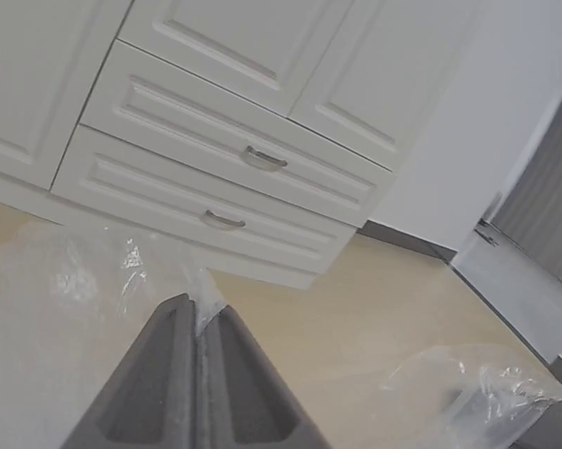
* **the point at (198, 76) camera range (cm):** 63.5
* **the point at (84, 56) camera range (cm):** 52.9
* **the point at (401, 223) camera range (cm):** 209.6
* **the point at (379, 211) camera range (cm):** 195.5
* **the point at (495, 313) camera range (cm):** 224.4
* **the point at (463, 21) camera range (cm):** 80.9
